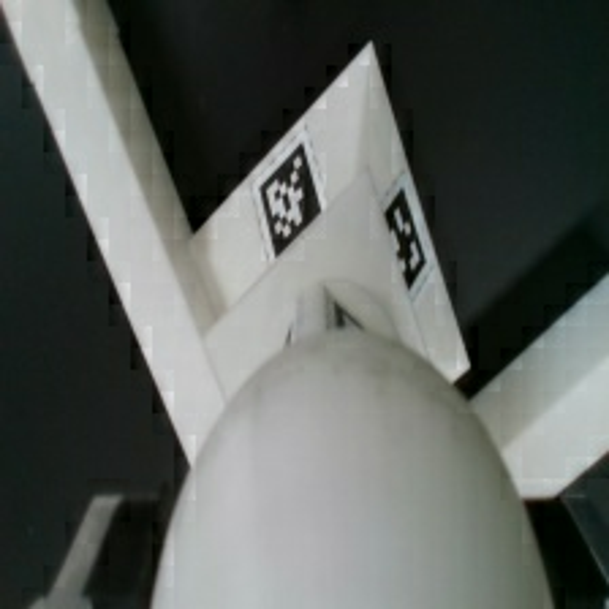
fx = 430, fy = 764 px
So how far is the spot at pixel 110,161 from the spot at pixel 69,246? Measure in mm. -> 52 mm
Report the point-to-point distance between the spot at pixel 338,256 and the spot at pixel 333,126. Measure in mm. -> 53 mm
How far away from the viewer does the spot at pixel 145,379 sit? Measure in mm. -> 199 mm
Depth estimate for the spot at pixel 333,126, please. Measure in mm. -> 168 mm
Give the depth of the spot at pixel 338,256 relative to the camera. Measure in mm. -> 124 mm
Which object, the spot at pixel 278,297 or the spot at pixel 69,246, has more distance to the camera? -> the spot at pixel 69,246
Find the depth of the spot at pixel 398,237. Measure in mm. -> 168 mm
